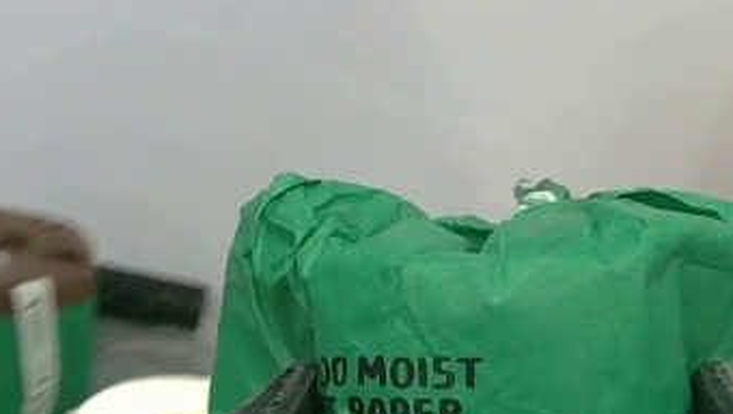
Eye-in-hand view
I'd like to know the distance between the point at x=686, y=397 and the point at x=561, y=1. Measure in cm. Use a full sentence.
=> The vector from the point at x=686, y=397 to the point at x=561, y=1 has a length of 53.9 centimeters.
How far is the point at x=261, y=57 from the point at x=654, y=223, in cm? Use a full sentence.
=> Between the point at x=261, y=57 and the point at x=654, y=223, the distance is 62.2 centimeters.
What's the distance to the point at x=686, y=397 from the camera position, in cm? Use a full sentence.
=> From the lens, the point at x=686, y=397 is about 13.0 centimeters away.
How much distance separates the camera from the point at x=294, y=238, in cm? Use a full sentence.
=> The depth of the point at x=294, y=238 is 15.5 centimeters.
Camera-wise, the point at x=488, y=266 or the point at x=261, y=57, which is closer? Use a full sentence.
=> Weighing the point at x=488, y=266 against the point at x=261, y=57 for camera distance, the nearer is the point at x=488, y=266.
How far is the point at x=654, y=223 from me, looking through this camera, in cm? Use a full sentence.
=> Along the camera's viewing axis, the point at x=654, y=223 is 14.0 centimeters out.
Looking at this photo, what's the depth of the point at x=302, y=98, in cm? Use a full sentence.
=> The z-distance from the camera to the point at x=302, y=98 is 73.2 centimeters.
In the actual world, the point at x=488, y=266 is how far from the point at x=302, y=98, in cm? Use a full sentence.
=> The direct distance between the point at x=488, y=266 and the point at x=302, y=98 works out to 60.8 centimeters.
